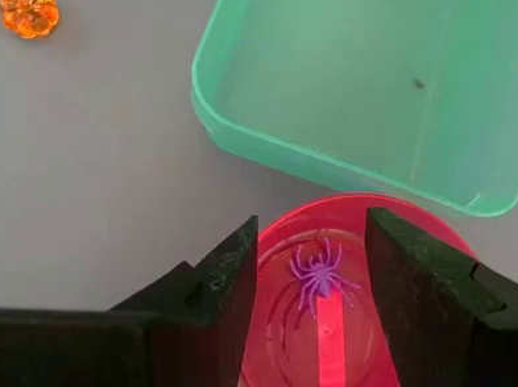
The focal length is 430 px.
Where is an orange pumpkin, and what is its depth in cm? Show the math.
Pixel: (30, 11)
Opposite edges: (2, 17), (57, 5)
Size in the image = √((57 - 2)² + (17 - 5)²) = 56 px
Real size ≈ 2.3 cm
Distance from the camera = focal length · real size / size in the image = 430 · 2.3 / 56 = 17.7 cm
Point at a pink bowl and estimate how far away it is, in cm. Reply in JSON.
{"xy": [287, 332], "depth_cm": 19.0}
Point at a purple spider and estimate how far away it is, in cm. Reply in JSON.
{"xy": [318, 271], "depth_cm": 19.4}
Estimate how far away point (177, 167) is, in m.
0.20
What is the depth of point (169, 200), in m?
0.19
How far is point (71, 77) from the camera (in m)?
0.19
